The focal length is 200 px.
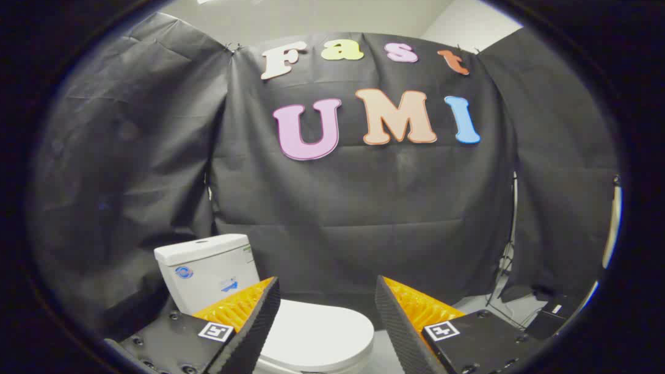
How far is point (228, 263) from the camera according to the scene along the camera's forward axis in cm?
53.8

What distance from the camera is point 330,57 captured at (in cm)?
83.5

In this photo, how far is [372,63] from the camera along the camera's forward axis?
81.8 centimetres

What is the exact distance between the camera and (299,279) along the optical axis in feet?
2.615

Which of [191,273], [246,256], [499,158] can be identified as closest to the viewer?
[191,273]

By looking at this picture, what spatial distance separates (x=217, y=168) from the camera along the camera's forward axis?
0.851 meters

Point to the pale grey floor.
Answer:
(380,364)

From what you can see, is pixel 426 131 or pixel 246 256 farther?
pixel 426 131

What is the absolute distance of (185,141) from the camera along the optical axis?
68.4 centimetres

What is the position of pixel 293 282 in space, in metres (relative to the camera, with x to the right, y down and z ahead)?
(-0.180, 0.491, 0.798)

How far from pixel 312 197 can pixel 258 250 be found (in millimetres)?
379

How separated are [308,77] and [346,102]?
264mm

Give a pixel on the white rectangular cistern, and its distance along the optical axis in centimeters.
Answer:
(206,266), 44.6 centimeters

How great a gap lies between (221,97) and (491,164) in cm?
144.0

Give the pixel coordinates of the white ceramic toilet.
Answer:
(304,367)

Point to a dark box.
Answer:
(548, 321)

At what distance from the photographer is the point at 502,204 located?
76.6 centimetres

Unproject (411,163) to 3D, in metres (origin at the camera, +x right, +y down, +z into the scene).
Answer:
(0.333, -0.118, 0.795)

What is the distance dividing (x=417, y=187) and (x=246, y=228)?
30.78 inches

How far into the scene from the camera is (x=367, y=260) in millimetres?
779

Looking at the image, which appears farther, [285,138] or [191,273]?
[285,138]
